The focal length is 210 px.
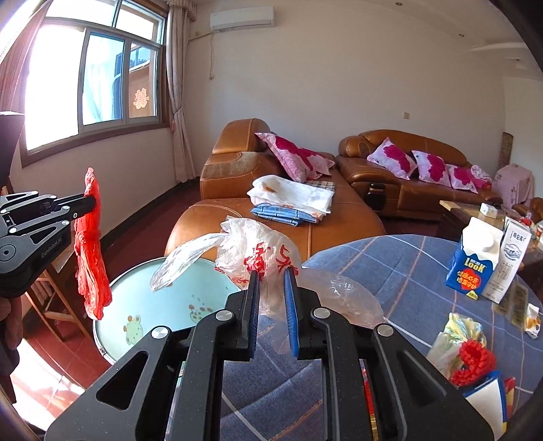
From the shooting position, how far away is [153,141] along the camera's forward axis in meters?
1.864

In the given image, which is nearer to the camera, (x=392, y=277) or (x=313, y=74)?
(x=392, y=277)

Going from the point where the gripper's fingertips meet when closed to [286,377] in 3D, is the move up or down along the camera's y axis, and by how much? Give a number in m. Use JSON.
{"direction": "down", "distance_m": 0.096}

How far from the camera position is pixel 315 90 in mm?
2114

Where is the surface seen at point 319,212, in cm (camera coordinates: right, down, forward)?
(21.6, -4.1, 86.8)

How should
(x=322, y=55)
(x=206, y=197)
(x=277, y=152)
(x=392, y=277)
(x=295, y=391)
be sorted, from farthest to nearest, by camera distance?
1. (x=322, y=55)
2. (x=277, y=152)
3. (x=206, y=197)
4. (x=392, y=277)
5. (x=295, y=391)

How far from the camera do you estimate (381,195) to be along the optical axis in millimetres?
1610

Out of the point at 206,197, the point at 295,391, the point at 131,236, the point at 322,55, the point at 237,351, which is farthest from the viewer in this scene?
the point at 322,55

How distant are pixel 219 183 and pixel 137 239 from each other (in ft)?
3.241

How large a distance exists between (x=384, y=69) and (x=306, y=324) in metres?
3.049

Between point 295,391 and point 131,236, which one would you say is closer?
point 295,391

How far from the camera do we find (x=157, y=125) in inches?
74.41

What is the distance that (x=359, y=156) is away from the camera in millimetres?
2009

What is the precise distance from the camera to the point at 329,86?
6.783ft

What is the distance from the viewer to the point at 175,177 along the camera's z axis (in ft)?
7.908

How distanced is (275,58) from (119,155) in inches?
80.73

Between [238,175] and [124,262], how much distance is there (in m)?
1.051

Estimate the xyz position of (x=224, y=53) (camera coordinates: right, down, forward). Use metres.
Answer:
(-0.557, -2.137, 1.970)

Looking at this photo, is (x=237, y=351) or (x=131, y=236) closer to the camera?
(x=237, y=351)

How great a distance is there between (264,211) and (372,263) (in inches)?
25.89

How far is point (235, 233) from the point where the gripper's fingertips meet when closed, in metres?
0.039

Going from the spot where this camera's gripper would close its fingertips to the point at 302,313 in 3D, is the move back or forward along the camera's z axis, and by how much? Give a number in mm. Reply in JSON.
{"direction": "back", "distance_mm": 52}

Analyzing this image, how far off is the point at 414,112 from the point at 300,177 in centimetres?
217.7

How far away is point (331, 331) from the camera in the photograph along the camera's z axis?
0.212ft

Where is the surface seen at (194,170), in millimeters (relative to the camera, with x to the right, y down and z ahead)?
(-992, -693, 2626)

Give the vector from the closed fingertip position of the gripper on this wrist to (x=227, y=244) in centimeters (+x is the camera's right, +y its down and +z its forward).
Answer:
(-2.9, -2.2, 0.9)

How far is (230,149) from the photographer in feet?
4.265
